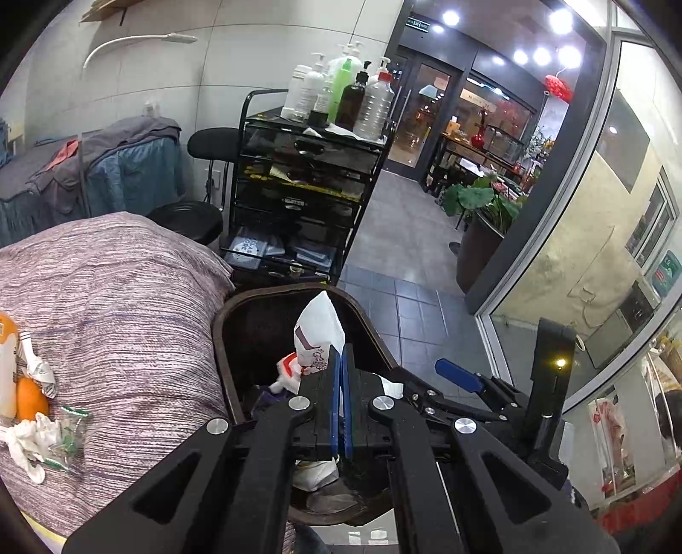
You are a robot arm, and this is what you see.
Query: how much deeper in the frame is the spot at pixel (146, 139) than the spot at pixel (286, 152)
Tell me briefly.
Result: About 82 millimetres further away.
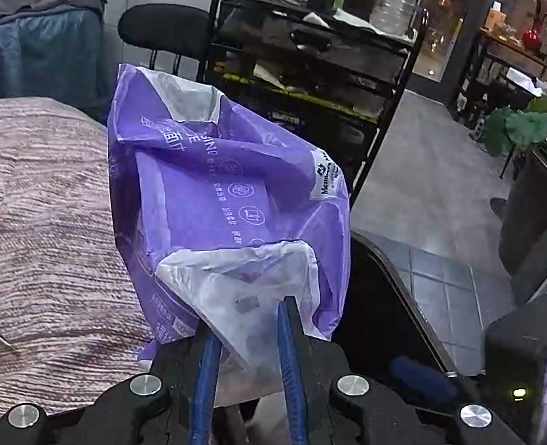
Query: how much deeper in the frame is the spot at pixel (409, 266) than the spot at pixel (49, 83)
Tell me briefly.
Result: About 684 millimetres further away.
